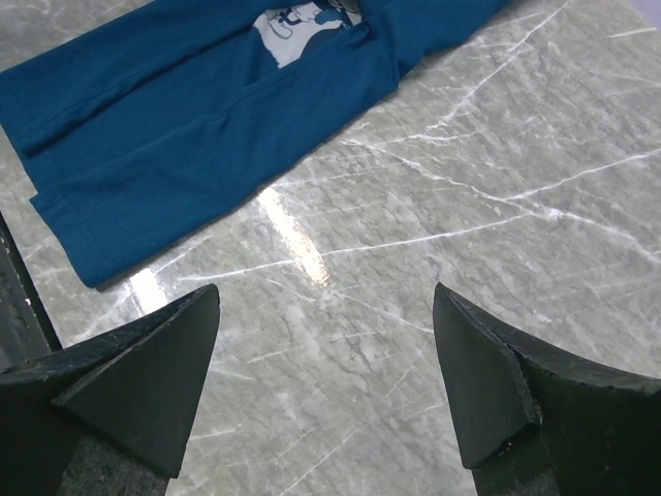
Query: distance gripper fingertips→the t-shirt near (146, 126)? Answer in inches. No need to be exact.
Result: 13 in
